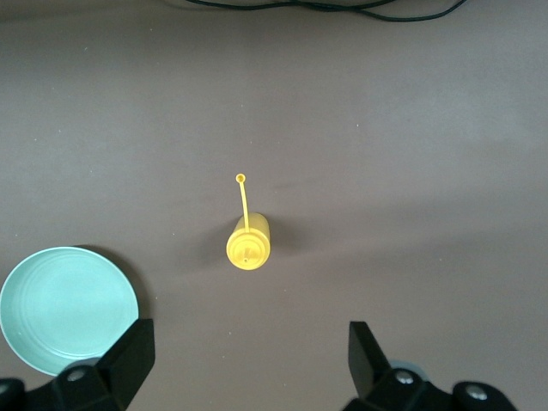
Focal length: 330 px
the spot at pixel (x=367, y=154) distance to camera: 19.6 in.
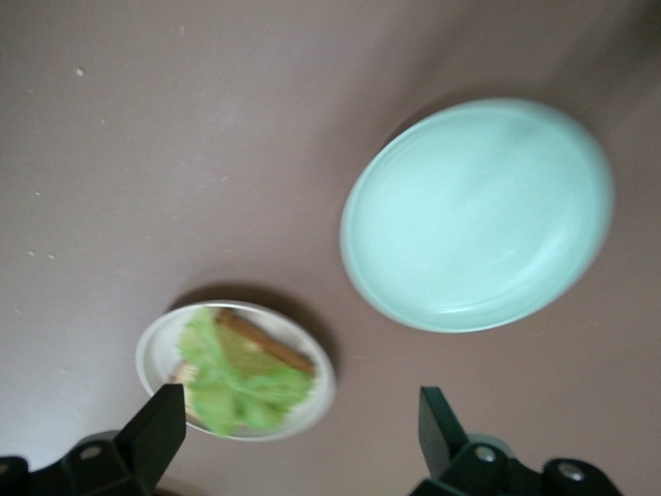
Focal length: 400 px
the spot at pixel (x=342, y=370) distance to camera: 17.1 in.
